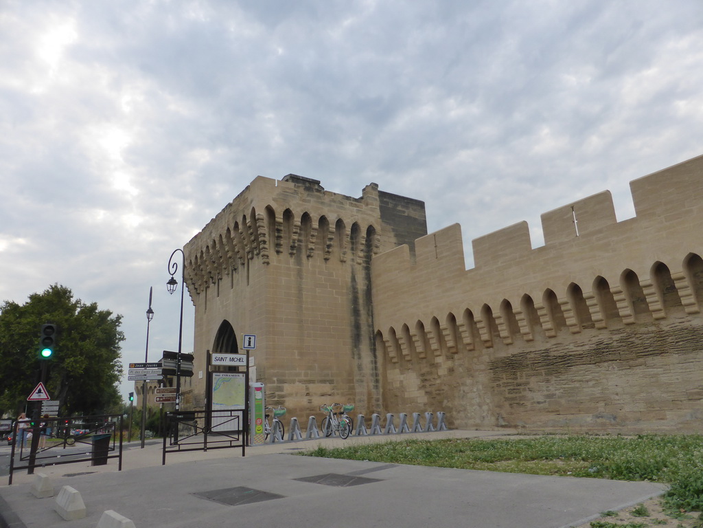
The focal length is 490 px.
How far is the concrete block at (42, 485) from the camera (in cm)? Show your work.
Edges: (42, 472), (42, 498)
Real size ~ 32.2 cm
Size in pixels = 498 - 472 = 26 px
Distance from the camera = focal length * real size / size in pixels = 490 * 32.2 / 26 = 606.8 cm
